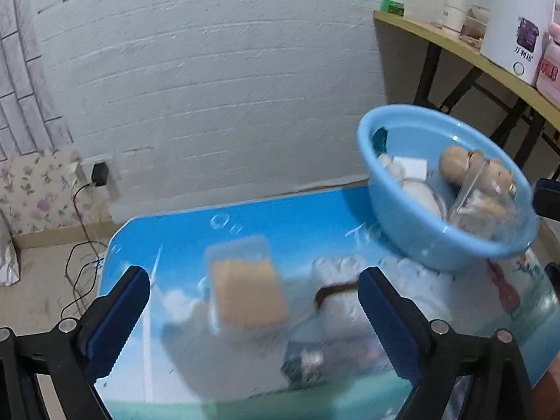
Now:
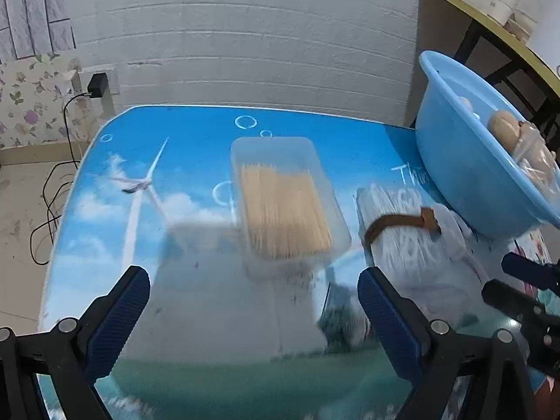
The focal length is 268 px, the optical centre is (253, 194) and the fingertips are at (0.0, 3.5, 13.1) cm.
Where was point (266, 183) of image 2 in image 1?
[234, 275]
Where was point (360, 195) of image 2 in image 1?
[313, 267]
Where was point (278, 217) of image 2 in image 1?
[243, 300]
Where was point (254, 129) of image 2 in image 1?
[225, 227]
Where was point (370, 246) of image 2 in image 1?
[319, 309]
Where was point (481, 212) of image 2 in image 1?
[431, 255]
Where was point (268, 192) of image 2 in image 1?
[236, 282]
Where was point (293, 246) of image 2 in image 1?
[255, 321]
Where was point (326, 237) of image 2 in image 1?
[280, 310]
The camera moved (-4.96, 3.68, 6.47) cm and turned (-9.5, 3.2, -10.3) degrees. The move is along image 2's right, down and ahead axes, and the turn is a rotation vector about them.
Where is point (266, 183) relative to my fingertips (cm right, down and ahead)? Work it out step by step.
Match in image 1: (234, 275)
Lens distortion: small
With the camera's turn undone = (234, 275) rotated by (9.5, -3.2, 10.3) degrees = (210, 223)
Parallax in x = 210 - 266 = -56 px
Pixels from centre = 210 - 253 = -43 px
Depth = (focal length · move right - pixels from centre · move ahead) / parallax = (268 · (-4.96) - (-43) · 6.47) / (-56) = (-1329.28 - (-278.21)) / (-56) = -1051.07 / (-56) = 18.8 cm
Right of the camera = (x - centre x) · depth / focal length = (266 - 253) · 18.8 / 268 = 0.9 cm
Down from the camera = (y - centre y) · depth / focal length = (183 - 194) · 18.8 / 268 = -0.8 cm
Offset = (right, down, depth) - fingertips = (0.9, -0.8, 18.8) - (0.0, 3.5, 13.1) = (0.9, -4.3, 5.7) cm
Between the fingers? no
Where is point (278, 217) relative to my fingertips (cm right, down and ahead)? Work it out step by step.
Match in image 1: (243, 300)
Lens distortion: small
With the camera's turn undone = (243, 300) rotated by (9.5, -3.2, 10.3) degrees = (215, 247)
Parallax in x = 215 - 278 = -63 px
Pixels from centre = 215 - 253 = -38 px
Depth = (focal length · move right - pixels from centre · move ahead) / parallax = (268 · (-4.96) - (-38) · 6.47) / (-63) = (-1329.28 - (-245.86)) / (-63) = -1083.42 / (-63) = 17.2 cm
Right of the camera = (x - centre x) · depth / focal length = (278 - 253) · 17.2 / 268 = 1.6 cm
Down from the camera = (y - centre y) · depth / focal length = (217 - 194) · 17.2 / 268 = 1.5 cm
Offset = (right, down, depth) - fingertips = (1.6, 1.5, 17.2) - (0.0, 3.5, 13.1) = (1.6, -2.0, 4.1) cm
Between the fingers? no
